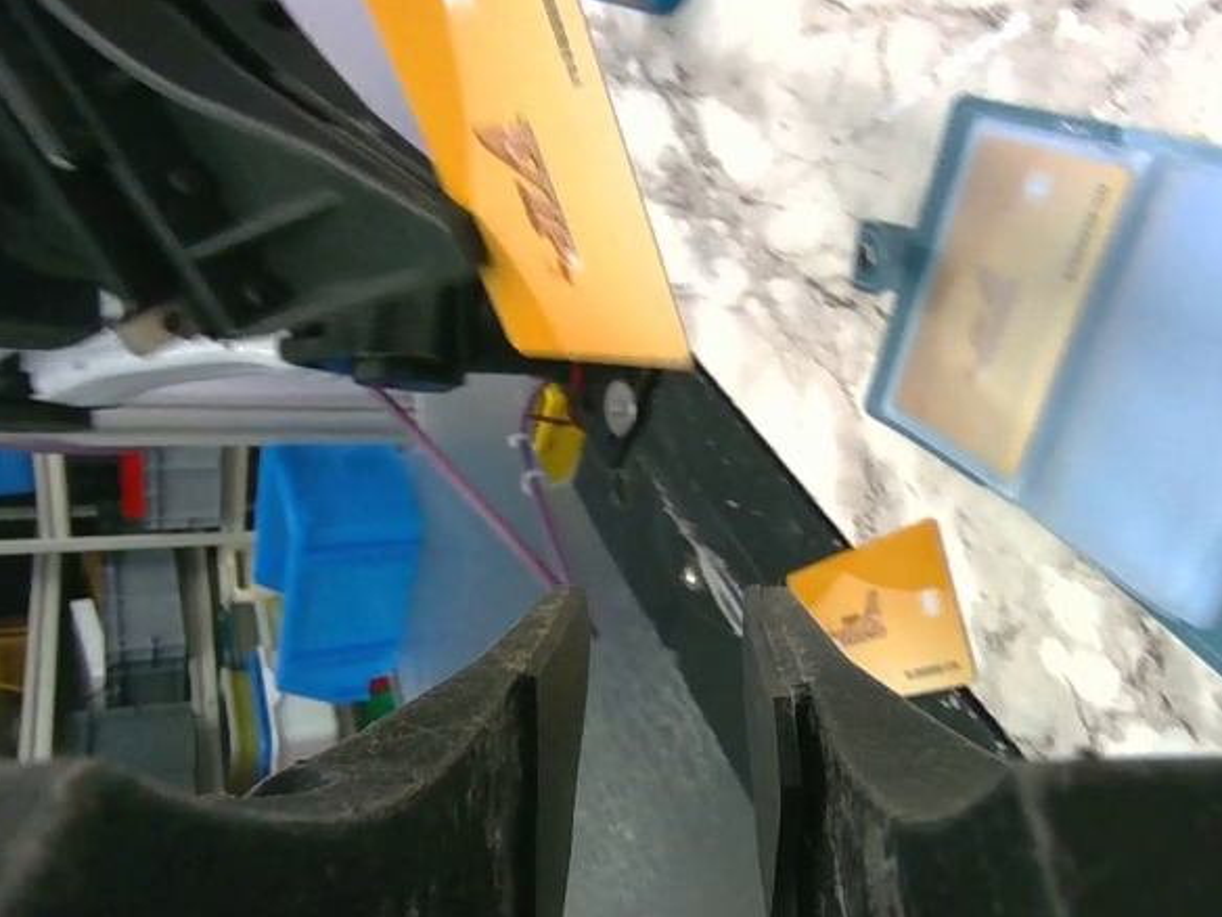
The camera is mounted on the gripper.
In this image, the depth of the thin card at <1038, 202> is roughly 25 centimeters.
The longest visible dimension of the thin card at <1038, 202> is 9 centimeters.
